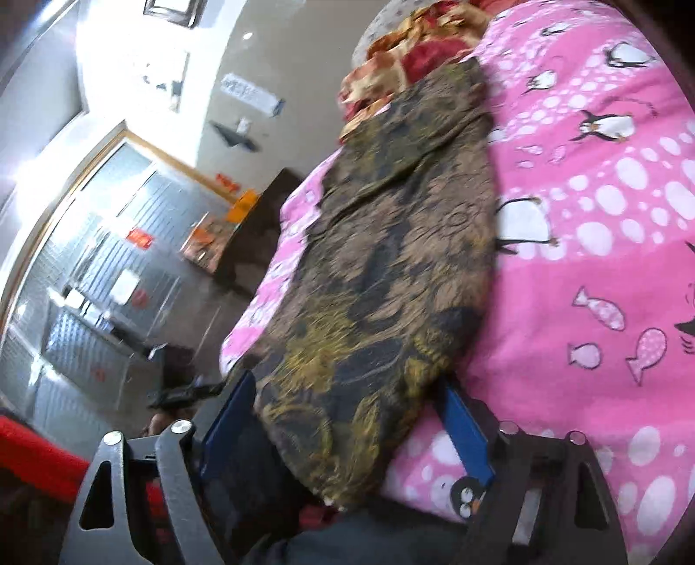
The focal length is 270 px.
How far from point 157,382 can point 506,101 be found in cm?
62.4

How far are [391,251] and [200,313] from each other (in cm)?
232.3

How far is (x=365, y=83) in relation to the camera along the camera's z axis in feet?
2.220

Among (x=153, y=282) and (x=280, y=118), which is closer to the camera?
(x=280, y=118)

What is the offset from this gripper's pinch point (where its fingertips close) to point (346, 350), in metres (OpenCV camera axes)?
(0.001, -0.002, 0.050)

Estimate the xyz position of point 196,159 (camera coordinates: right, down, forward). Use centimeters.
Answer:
(-143.9, -137.7, 207.3)

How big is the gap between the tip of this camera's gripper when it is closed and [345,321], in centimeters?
7.4

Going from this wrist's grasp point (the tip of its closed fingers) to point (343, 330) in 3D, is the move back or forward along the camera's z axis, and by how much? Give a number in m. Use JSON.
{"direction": "forward", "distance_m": 0.066}

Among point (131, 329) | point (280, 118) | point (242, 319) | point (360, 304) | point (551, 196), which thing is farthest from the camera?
point (131, 329)

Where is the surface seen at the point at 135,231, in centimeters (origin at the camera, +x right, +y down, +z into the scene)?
(-192.8, -62.7, 186.7)

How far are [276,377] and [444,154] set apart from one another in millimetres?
267

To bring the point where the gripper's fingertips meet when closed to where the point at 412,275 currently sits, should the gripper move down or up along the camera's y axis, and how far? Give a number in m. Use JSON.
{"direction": "up", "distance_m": 0.053}

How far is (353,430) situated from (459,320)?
0.079 metres

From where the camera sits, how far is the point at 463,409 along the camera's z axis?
0.079 m

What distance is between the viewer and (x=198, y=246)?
2126 millimetres

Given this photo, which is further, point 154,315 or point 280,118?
point 154,315

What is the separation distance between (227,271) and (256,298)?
157.7 centimetres

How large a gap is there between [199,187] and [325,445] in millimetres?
2858

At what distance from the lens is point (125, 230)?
1.810 m

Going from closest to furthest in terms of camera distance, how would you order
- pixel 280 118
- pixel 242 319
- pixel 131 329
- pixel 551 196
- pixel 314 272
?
pixel 551 196 < pixel 314 272 < pixel 242 319 < pixel 280 118 < pixel 131 329

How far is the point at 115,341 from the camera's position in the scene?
1.446m

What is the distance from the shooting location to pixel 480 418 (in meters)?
0.073

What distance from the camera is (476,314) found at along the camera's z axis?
0.102m

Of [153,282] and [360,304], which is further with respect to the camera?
[153,282]

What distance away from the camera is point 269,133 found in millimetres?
1634

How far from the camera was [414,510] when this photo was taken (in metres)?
0.104

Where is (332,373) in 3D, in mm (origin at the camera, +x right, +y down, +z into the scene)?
(-8, 50, 175)
